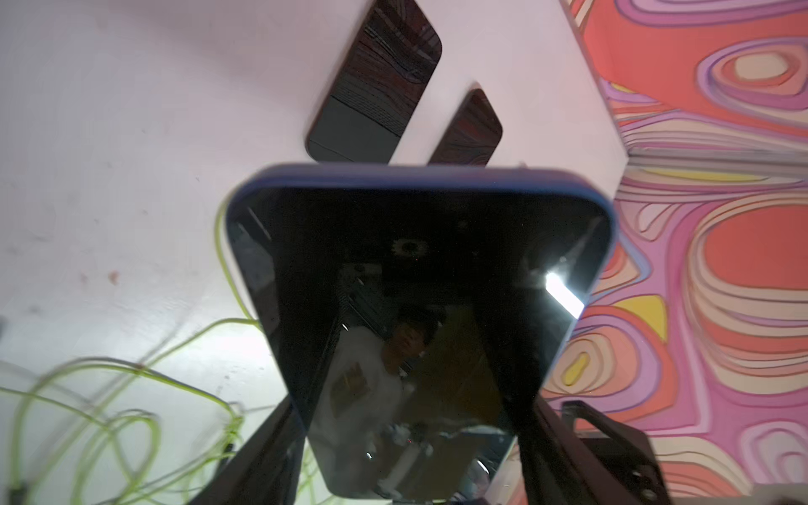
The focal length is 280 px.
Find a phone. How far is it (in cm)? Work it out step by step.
Pixel: (394, 57)
Endpoints: (341, 68), (415, 105)
Apparent size = sqrt((415 - 341)**2 + (105 - 68)**2) = 83 px
Actual size ~ 7.3 cm
Distance from the camera = focal length * actual size / apparent size = 280 * 7.3 / 83 = 24.6 cm
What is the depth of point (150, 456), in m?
0.209
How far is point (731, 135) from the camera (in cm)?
53.7
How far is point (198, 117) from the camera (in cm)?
17.6
